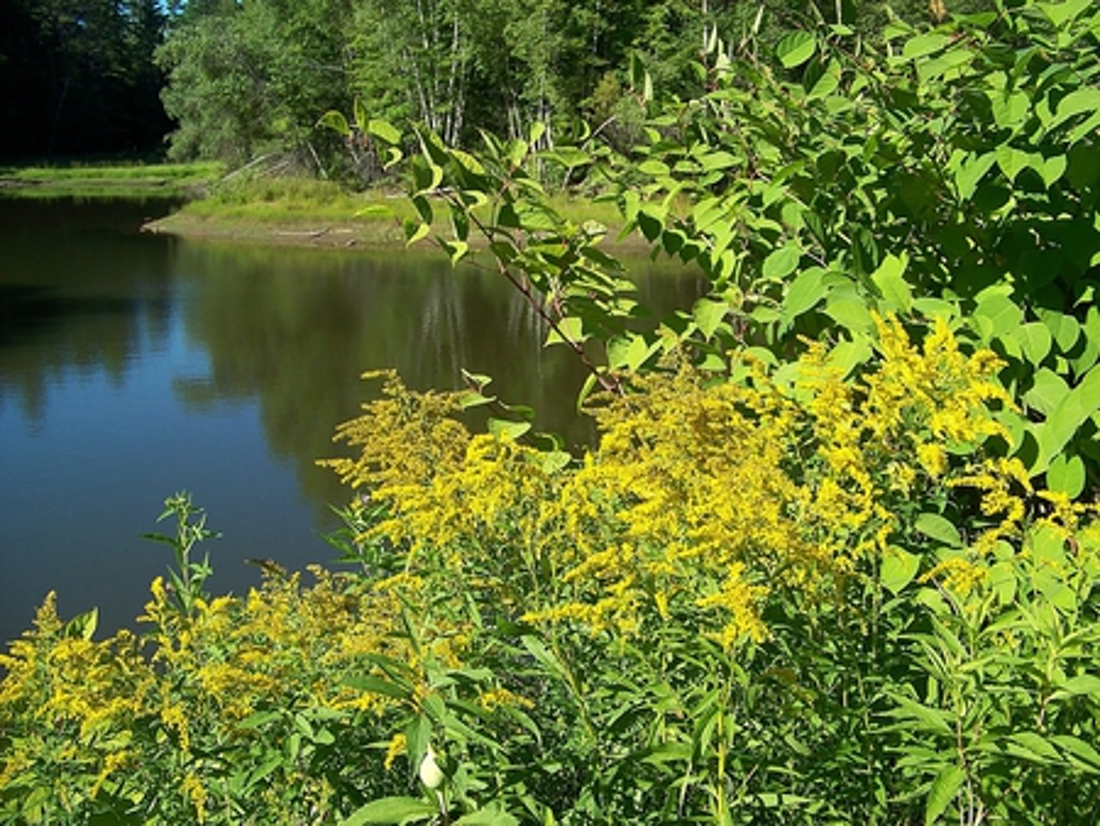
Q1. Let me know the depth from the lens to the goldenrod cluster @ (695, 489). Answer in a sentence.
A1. Measured from the camera, the goldenrod cluster @ (695, 489) is 2.436 meters away.

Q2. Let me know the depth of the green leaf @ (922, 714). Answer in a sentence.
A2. Measured from the camera, the green leaf @ (922, 714) is 2.366 meters away.

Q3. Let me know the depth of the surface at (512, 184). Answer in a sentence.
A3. Measured from the camera, the surface at (512, 184) is 2.611 meters away.

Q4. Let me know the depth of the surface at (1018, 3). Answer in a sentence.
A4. Measured from the camera, the surface at (1018, 3) is 2.588 meters away.

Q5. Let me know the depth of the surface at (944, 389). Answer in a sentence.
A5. Measured from the camera, the surface at (944, 389) is 2.423 meters away.

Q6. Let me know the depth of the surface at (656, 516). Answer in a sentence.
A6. Measured from the camera, the surface at (656, 516) is 2.429 meters away.

